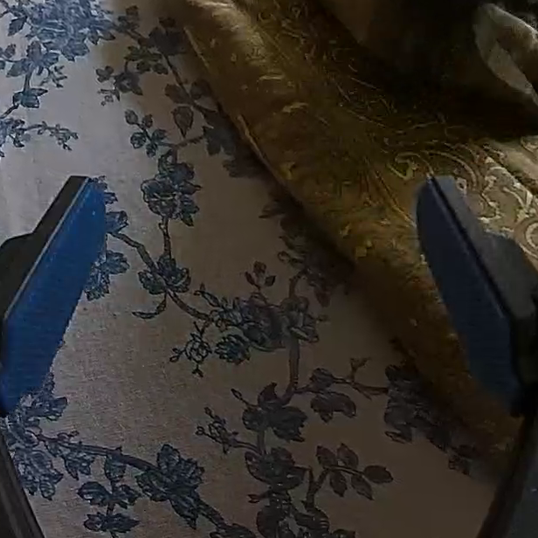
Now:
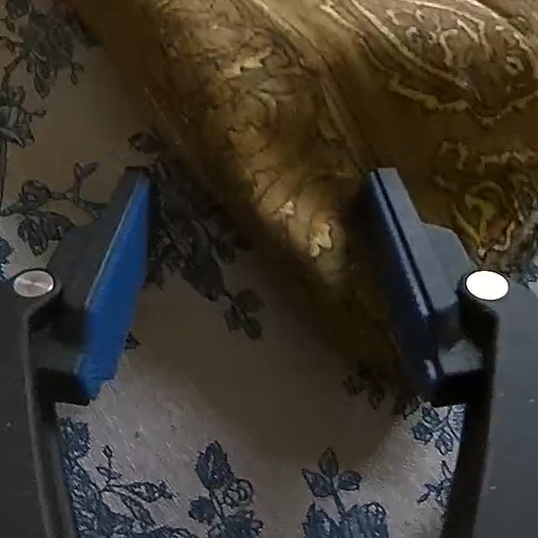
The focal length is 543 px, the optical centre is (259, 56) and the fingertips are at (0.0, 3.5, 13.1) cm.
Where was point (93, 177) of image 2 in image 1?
[365, 368]
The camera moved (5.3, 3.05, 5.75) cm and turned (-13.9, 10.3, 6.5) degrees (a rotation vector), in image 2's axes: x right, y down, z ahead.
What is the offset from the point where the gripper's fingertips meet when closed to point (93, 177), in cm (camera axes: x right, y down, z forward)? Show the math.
Same point in image 1: (365, 368)
Lens distortion: too large to triangulate
Estimated depth ≈ 12.3 cm
Right of the camera ≈ -4.0 cm
Down from the camera ≈ 2.9 cm
From the fingertips = (right, down, depth) - fingertips = (-4.0, 2.9, 12.3) - (0.0, 3.5, 13.1) = (-4.0, -0.6, -0.8) cm
Between the fingers? maybe
